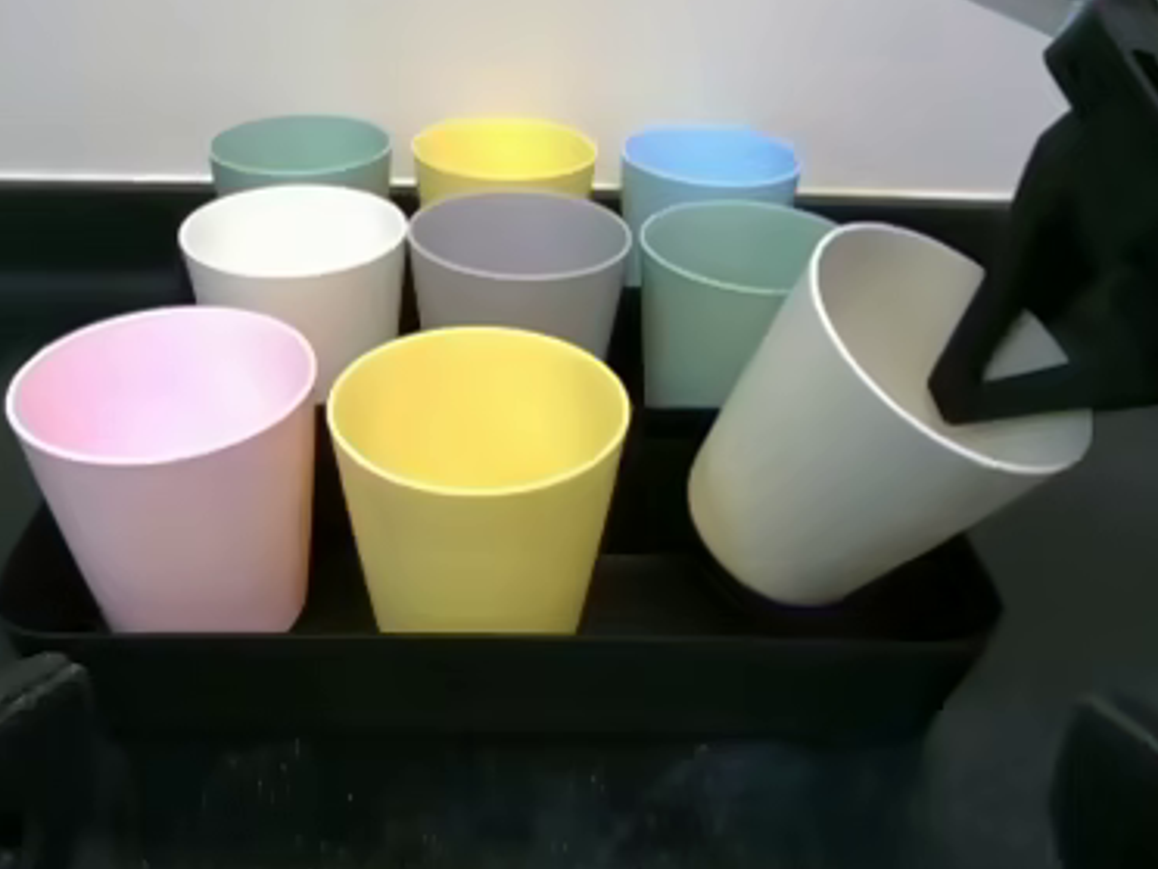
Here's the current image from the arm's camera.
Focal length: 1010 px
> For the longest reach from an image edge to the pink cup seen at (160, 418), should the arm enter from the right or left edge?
right
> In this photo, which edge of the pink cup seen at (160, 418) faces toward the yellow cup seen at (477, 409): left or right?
right
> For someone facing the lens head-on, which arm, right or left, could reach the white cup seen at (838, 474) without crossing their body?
left
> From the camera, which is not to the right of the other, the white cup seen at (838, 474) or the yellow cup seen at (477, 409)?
the yellow cup
